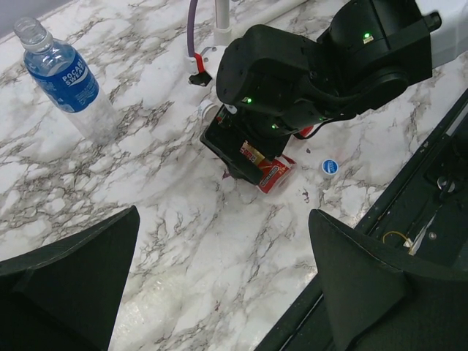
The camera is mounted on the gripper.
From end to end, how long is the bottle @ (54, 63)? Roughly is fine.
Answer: Maybe 0.21 meters.
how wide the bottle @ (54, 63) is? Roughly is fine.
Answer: It's about 0.06 meters across.
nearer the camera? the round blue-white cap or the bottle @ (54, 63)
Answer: Pretty sure it's the bottle.
